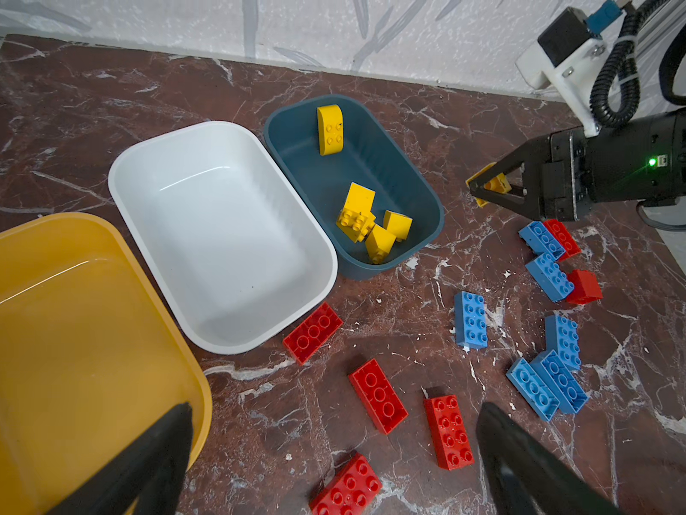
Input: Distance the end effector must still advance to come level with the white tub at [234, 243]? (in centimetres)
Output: 26.7 cm
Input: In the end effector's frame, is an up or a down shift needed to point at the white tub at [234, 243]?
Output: Down
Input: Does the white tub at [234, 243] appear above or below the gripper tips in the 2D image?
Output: Above
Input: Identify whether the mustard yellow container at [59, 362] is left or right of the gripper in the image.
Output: Left
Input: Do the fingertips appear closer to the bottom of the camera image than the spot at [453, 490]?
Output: No
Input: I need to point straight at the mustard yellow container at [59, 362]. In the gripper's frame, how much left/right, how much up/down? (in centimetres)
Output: Left 25.6 cm, down 11.7 cm
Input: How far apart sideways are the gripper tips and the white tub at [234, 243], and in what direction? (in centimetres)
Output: Left 12.0 cm
